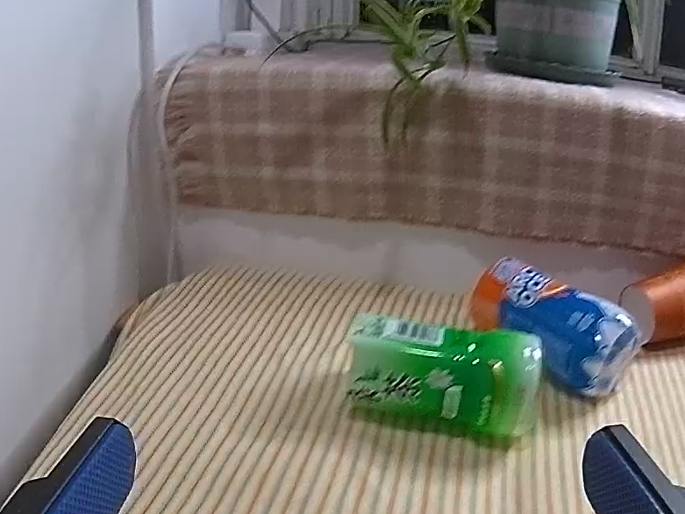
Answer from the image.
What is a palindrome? A palindrome is a word or phrase that reads the same forwards and backwards.
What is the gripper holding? Nothing
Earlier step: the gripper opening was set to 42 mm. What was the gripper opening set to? The gripper opening was set to 42 mm.
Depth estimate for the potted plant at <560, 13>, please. 18.0 inches.
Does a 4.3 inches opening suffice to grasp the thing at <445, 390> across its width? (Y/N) Y.
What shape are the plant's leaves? Long and narrow
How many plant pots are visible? There is one plant pot visible.
